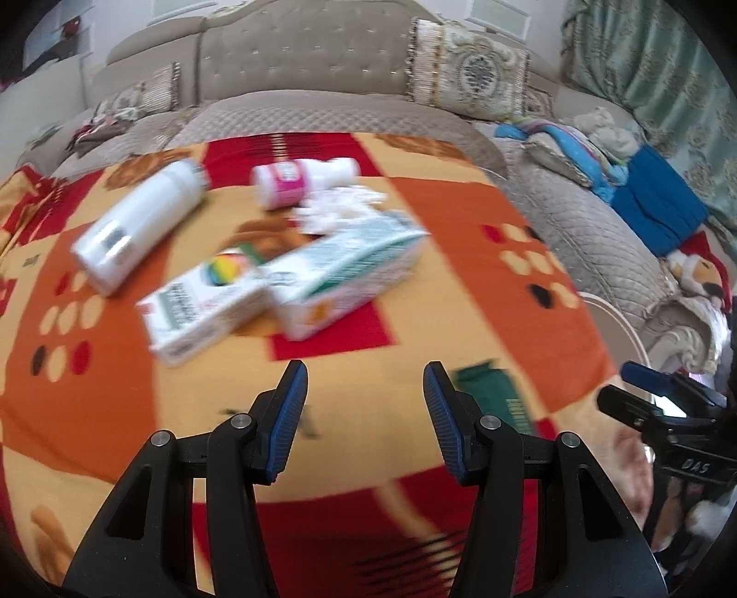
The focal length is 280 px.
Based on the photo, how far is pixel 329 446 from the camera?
152 millimetres

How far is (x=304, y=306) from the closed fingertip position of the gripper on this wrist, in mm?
57

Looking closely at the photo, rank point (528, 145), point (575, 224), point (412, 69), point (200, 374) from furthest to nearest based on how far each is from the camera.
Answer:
point (412, 69)
point (528, 145)
point (575, 224)
point (200, 374)

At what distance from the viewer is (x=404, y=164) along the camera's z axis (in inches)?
15.17

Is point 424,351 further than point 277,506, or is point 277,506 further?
point 424,351

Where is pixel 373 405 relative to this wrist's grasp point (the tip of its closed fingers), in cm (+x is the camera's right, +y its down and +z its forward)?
(0.6, 3.2, 4.1)

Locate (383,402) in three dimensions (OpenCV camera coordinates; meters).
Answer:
(0.012, 0.065, 0.174)

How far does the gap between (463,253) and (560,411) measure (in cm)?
17.8

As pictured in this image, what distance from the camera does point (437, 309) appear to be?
0.738 ft

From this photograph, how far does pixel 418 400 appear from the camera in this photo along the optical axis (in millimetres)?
177

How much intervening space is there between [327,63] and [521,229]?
52.22 inches

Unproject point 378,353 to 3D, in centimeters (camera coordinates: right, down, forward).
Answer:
(1.0, 3.7, 19.5)

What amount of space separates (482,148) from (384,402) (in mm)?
1142

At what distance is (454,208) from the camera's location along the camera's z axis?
0.325 m

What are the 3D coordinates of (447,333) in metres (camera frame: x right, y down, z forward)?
(0.064, 0.025, 0.212)

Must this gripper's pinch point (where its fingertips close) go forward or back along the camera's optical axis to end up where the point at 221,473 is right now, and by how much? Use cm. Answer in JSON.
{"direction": "back", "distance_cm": 7.6}

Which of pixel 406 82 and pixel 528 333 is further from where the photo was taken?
pixel 406 82

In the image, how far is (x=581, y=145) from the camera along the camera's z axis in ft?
2.393

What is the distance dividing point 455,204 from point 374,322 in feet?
0.696

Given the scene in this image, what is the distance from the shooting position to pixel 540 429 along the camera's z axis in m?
0.166

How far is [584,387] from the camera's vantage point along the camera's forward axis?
18.9 cm

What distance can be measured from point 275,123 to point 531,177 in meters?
0.992

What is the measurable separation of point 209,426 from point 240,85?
1561 mm

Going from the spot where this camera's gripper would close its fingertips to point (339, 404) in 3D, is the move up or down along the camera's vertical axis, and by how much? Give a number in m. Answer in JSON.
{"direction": "down", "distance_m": 0.030}

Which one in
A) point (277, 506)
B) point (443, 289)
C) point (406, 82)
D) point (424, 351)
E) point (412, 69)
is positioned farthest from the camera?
point (406, 82)

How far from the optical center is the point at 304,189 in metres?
0.267
